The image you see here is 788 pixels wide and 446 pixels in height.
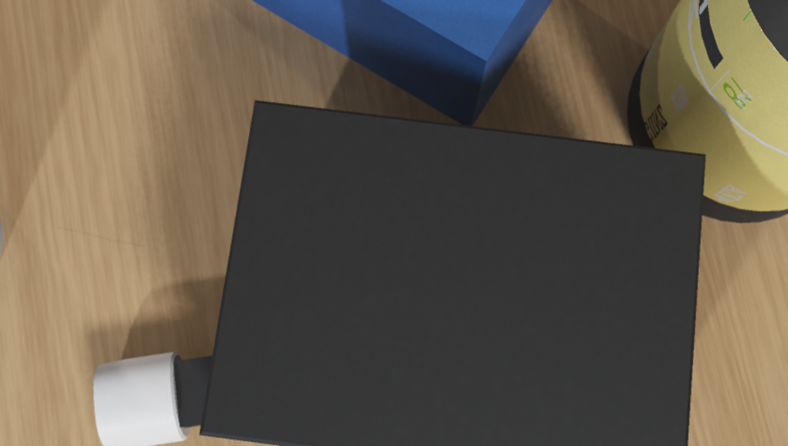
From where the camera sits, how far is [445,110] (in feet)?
0.862

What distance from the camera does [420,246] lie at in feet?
0.627

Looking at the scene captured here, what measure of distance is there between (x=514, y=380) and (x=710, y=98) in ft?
0.248

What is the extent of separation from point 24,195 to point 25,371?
0.047m

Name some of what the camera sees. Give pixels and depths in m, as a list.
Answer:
- box (454, 287): 0.189 m

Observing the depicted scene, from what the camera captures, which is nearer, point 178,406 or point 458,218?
point 458,218

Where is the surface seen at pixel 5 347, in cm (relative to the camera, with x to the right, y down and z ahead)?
(-10.2, 3.3, 25.4)

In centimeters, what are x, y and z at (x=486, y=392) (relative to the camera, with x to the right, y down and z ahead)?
(1.8, 3.2, 18.5)

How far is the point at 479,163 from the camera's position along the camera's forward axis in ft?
0.638

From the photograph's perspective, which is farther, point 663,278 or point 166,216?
point 166,216

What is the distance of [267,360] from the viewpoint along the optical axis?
186 mm

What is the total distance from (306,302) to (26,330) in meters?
0.104

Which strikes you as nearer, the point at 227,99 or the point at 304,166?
the point at 304,166

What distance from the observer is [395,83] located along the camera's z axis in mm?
267

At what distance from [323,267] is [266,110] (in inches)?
1.37

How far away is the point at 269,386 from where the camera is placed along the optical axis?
0.185 m

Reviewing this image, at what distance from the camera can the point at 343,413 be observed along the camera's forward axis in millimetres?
184

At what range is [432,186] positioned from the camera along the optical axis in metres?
0.194
